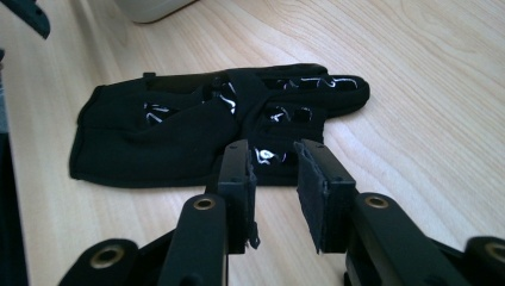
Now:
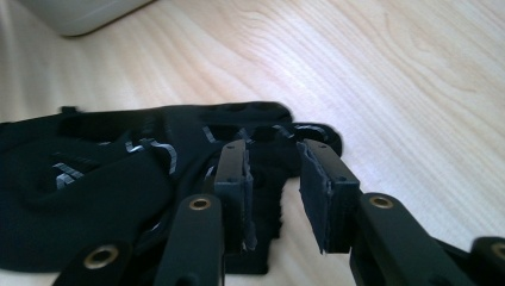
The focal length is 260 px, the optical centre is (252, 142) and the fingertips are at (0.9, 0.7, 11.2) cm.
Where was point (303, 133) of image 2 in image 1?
[339, 82]
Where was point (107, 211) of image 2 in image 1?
[188, 142]
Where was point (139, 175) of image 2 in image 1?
[212, 116]
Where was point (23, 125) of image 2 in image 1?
[116, 86]
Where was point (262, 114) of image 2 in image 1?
[306, 71]
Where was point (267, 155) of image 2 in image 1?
[312, 98]
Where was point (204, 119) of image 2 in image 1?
[260, 76]
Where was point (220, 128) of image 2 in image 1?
[274, 81]
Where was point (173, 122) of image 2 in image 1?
[236, 78]
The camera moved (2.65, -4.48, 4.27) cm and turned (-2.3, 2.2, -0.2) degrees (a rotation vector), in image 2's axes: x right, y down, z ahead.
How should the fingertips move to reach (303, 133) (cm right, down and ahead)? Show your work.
Same point in image 1: (339, 82)
Lens distortion: small
Without the rotation = (339, 82) rotated by (2.3, -2.2, 0.2) degrees = (329, 72)
Disparity in y = 72 − 133 = -61 px
Pixels from centre = 72 − 142 = -70 px
Depth = (focal length × move down − pixels from centre × move ahead) ÷ disparity = (260 × (-4.48) − (-70) × 4.27) ÷ (-61) = (-1164.8 − (-298.9)) ÷ (-61) = -865.9 ÷ (-61) = 14.2 cm
Right of the camera = (x − centre x) × depth ÷ focal length = (303 − 252) × 14.2 ÷ 260 = 2.8 cm
Down from the camera = (y − centre y) × depth ÷ focal length = (133 − 142) × 14.2 ÷ 260 = -0.5 cm
Offset = (right, down, depth) − fingertips = (2.8, -0.5, 14.2) − (0.9, 0.7, 11.2) = (1.9, -1.2, 3.0) cm
Between the fingers? no
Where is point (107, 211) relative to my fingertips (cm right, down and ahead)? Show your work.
Same point in image 1: (188, 142)
Lens distortion: small
Without the rotation = (188, 142) rotated by (2.3, -2.2, 0.2) degrees = (177, 131)
Disparity in y = 131 − 211 = -80 px
Pixels from centre = 131 − 142 = -11 px
Depth = (focal length × move down − pixels from centre × move ahead) ÷ disparity = (260 × (-4.48) − (-11) × 4.27) ÷ (-80) = (-1164.8 − (-46.97)) ÷ (-80) = -1117.83 ÷ (-80) = 14.0 cm
Right of the camera = (x − centre x) × depth ÷ focal length = (107 − 252) × 14.0 ÷ 260 = -7.8 cm
Down from the camera = (y − centre y) × depth ÷ focal length = (211 − 142) × 14.0 ÷ 260 = 3.7 cm
Offset = (right, down, depth) − fingertips = (-7.8, 3.7, 14.0) − (0.9, 0.7, 11.2) = (-8.7, 3.0, 2.8) cm
Between the fingers? no
